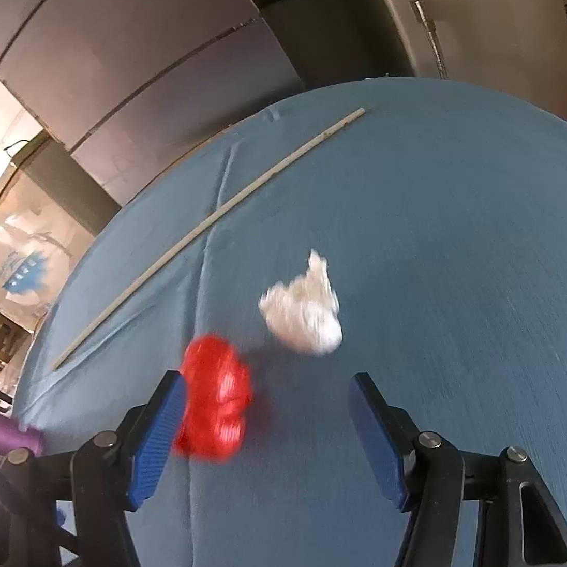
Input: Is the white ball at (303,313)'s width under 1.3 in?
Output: nope
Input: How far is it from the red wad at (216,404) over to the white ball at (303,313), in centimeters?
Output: Approximately 7.4 cm.
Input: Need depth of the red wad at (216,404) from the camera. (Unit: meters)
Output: Looks like 0.179 m.
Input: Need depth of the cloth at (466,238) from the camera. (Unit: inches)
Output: 7.5 in or so.
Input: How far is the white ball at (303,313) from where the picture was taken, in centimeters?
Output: Around 18.3 cm.
